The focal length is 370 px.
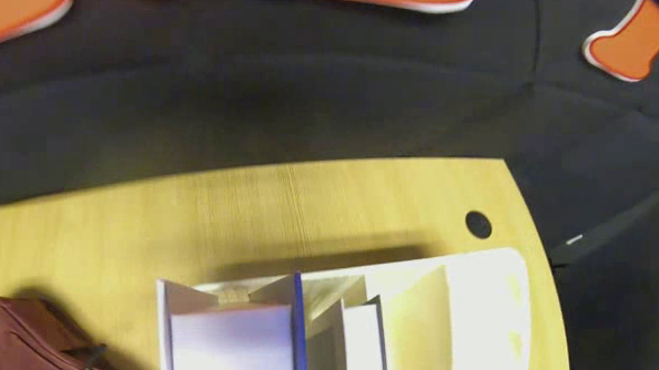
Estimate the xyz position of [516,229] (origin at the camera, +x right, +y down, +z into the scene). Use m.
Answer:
(0.356, 0.070, 0.601)

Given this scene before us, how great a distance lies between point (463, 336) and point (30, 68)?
0.459 meters

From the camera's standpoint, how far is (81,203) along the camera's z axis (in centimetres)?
46.3

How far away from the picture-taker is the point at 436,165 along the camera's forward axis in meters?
0.644

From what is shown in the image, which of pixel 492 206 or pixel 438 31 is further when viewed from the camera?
pixel 492 206

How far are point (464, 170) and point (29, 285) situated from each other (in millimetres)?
777

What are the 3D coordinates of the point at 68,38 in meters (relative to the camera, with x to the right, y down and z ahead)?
(-0.165, -0.132, 0.183)

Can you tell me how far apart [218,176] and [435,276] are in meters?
0.366

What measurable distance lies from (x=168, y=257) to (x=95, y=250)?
0.375ft

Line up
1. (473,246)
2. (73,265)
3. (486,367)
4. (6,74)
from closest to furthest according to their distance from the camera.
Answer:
(6,74)
(486,367)
(73,265)
(473,246)

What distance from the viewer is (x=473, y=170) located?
661 millimetres

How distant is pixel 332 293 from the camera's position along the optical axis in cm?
34.0

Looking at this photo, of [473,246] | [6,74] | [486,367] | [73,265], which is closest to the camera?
[6,74]

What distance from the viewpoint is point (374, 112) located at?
15.39 inches

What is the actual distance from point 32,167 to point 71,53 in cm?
23.5

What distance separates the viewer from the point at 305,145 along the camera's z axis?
451 mm

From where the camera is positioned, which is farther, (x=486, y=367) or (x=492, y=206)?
(x=492, y=206)

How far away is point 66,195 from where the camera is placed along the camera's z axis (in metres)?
0.465

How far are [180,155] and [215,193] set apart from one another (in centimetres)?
12.2

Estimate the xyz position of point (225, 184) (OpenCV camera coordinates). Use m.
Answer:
(-0.158, -0.003, 0.534)

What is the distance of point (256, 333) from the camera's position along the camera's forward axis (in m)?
0.084

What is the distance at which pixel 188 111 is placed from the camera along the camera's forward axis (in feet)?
1.046

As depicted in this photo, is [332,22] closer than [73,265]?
Yes
